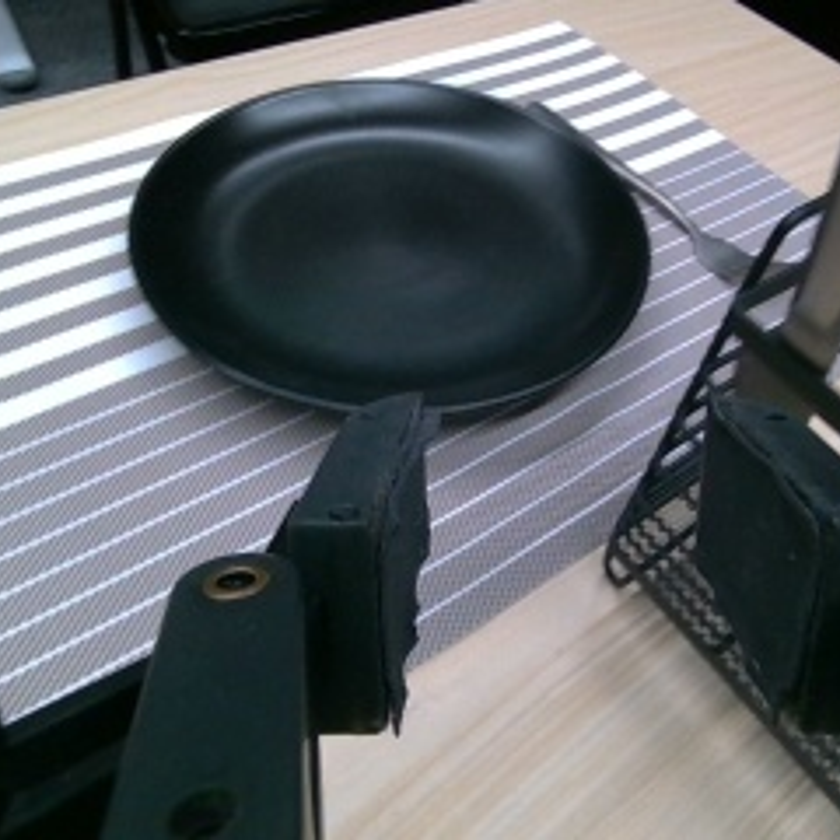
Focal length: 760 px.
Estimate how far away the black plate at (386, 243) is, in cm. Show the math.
Actual span ~ 20.4 cm
Edges: (130, 237), (644, 253)
Apparent span = sqrt((644 - 130)**2 + (253 - 237)**2) = 514 px
Depth = focal length * actual span / apparent span = 760 * 20.4 / 514 = 30.2 cm
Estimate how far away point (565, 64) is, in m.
0.456
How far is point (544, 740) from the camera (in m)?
0.220
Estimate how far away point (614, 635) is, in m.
0.242
